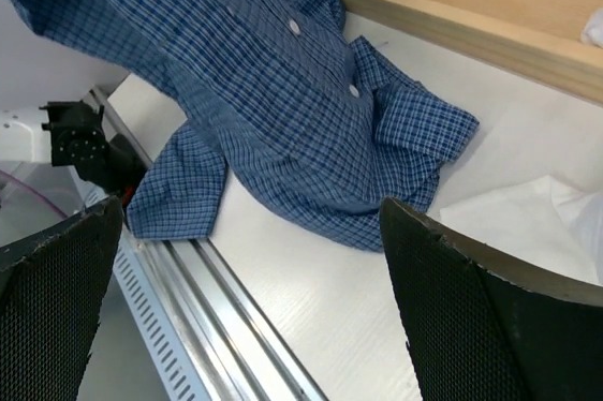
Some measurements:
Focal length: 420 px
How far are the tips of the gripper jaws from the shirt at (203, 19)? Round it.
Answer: Something like 16 cm.
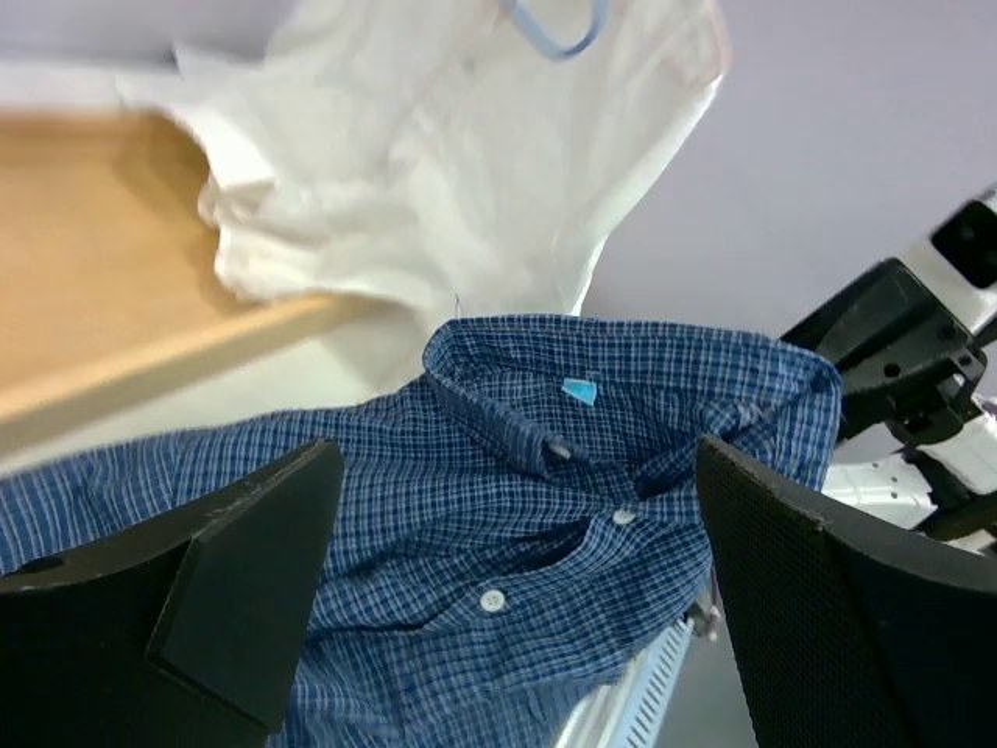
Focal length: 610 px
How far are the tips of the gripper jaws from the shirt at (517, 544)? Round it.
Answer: Something like 19 cm.
